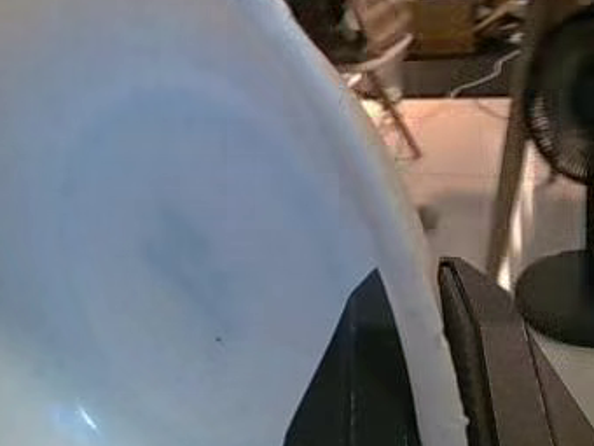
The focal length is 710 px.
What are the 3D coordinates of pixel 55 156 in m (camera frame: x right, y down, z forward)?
(-0.044, -0.012, 0.132)

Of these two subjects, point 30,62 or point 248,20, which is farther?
point 30,62

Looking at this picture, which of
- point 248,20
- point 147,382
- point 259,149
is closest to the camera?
point 248,20

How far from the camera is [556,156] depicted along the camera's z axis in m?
1.131

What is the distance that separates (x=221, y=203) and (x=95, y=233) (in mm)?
33

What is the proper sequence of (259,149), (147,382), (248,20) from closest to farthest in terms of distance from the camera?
(248,20) < (259,149) < (147,382)

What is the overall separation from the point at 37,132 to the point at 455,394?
9.4cm

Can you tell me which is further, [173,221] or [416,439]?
[173,221]

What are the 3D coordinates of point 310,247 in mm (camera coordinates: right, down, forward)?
(2, 4, 108)

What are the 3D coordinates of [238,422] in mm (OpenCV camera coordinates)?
(-11, 37, 134)

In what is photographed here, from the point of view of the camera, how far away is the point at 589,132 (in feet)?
3.651

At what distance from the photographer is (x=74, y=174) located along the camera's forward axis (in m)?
0.133

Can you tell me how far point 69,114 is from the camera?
12.5 centimetres

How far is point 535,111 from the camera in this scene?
1.126m

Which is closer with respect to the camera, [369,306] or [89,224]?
[369,306]

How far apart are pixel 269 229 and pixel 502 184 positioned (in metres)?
1.183

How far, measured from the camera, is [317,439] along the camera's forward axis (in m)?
0.069

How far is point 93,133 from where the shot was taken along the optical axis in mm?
126

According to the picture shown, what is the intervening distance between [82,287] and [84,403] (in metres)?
0.026

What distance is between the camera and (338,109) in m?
0.062

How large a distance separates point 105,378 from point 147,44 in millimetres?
76

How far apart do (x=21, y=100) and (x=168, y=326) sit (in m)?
0.049

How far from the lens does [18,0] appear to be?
106 mm
